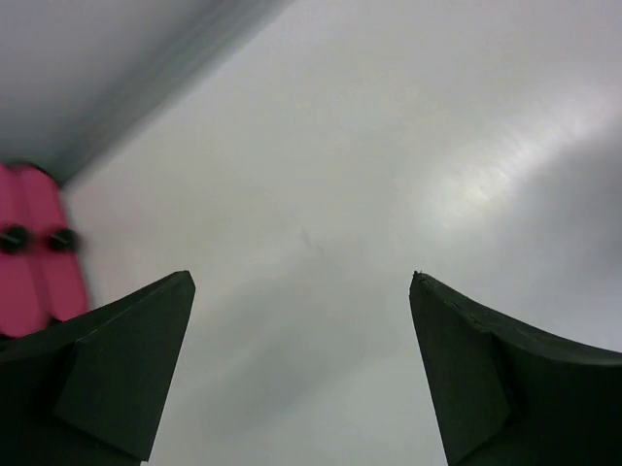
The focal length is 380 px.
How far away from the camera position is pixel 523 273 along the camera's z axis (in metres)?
0.347

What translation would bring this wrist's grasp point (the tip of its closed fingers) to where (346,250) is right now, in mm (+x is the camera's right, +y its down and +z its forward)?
(39, -1, 237)

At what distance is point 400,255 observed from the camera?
0.374 m

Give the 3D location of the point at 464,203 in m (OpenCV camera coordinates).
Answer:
(0.142, -0.029, 0.361)

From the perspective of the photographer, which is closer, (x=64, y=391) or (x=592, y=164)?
(x=64, y=391)

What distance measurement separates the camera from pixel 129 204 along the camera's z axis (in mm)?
448

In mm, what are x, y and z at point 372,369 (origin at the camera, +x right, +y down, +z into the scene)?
(58, 135, 378)

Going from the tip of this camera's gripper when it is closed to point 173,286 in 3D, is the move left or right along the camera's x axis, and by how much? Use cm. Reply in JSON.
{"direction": "left", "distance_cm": 4.3}

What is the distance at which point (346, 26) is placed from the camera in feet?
1.282

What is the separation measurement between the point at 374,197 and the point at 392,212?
23 mm

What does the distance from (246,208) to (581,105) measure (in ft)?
1.098

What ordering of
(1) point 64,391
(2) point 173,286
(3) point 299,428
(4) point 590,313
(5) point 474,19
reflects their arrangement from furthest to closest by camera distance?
(3) point 299,428
(5) point 474,19
(4) point 590,313
(2) point 173,286
(1) point 64,391

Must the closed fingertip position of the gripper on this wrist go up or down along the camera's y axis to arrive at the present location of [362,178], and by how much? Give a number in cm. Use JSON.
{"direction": "up", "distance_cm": 7.4}

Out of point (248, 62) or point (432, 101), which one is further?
point (248, 62)

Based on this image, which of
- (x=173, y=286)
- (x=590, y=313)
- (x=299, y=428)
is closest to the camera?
(x=173, y=286)

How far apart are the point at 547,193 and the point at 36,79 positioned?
0.509m

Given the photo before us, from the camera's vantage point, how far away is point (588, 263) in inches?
13.20

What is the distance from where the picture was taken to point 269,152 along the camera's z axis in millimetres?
408

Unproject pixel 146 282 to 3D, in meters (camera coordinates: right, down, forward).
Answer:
(-0.196, 0.057, 0.440)

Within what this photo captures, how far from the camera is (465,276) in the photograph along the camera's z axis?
0.359m

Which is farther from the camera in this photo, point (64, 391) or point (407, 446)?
point (407, 446)

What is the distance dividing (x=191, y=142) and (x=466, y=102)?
0.293m

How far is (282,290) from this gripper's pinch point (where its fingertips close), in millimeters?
257

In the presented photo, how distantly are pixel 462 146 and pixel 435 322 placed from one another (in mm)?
288

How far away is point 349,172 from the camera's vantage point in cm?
38.7

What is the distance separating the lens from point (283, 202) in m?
0.403

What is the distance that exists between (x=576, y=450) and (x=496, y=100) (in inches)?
14.19
